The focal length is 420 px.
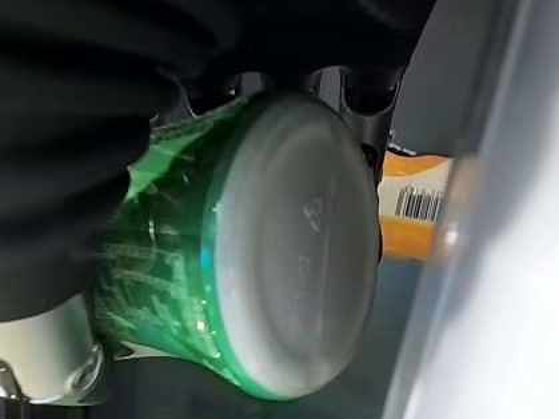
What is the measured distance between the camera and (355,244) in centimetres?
8.8

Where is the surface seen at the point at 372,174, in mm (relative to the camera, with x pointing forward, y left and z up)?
(103, -23, 8)

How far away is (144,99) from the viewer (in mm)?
64

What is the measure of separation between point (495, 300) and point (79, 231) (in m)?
0.10

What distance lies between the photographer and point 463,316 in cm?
9.1

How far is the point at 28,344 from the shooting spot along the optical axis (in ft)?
0.25

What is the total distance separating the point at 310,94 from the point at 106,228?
0.143 ft

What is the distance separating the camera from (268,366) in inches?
2.83

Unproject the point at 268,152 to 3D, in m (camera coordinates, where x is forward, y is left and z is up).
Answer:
(0.071, 0.002, 0.009)

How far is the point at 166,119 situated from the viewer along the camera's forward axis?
87mm

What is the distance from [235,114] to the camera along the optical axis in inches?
2.97

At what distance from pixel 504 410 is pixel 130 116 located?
110 millimetres

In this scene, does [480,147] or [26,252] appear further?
[480,147]

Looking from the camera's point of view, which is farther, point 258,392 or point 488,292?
point 488,292

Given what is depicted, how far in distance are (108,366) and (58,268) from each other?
0.04m

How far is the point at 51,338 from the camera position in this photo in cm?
7.6

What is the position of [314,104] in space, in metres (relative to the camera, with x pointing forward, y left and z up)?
(0.079, -0.006, 0.019)

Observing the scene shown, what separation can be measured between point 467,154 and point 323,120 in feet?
0.15

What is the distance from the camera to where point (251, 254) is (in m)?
0.07

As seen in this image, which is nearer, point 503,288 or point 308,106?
point 308,106
